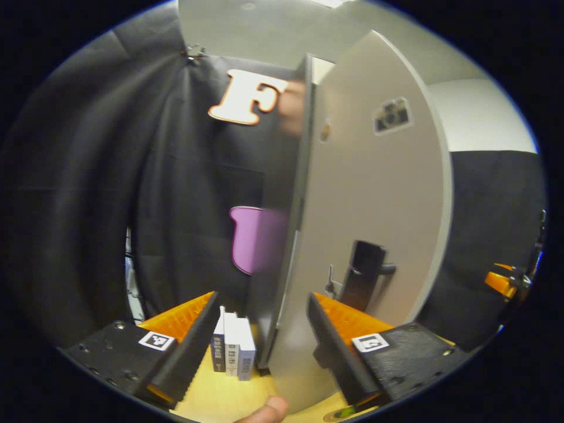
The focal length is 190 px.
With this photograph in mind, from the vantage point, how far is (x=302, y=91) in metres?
0.322

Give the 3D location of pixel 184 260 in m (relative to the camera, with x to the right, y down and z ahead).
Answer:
(-0.346, 0.199, 0.583)

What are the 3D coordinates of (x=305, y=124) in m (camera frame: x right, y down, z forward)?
(0.046, -0.182, 0.310)

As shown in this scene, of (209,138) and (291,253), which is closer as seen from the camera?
(291,253)

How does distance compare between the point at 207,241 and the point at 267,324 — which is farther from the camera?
the point at 207,241

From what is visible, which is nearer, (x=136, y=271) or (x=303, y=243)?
(x=303, y=243)

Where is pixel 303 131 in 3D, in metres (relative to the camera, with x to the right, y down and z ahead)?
(0.041, -0.163, 0.311)

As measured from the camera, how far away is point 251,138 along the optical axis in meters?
0.597

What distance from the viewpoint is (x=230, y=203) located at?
0.621 m

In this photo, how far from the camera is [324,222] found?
25.2 centimetres

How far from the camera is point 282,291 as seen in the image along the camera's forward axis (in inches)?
12.46

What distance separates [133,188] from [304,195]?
0.469 meters

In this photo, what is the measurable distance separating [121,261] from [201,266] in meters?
0.305

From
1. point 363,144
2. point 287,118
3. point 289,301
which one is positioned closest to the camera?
point 363,144

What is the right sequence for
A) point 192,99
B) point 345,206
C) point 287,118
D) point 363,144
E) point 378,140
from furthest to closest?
point 192,99 → point 287,118 → point 345,206 → point 363,144 → point 378,140

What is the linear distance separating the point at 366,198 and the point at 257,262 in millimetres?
441

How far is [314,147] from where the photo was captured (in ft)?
1.021

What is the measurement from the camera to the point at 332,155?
248mm

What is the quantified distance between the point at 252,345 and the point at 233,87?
923 millimetres

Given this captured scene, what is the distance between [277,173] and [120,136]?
0.414 m

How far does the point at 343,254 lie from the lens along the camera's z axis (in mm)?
197

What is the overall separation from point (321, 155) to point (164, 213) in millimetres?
527

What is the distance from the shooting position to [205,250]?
24.16 inches
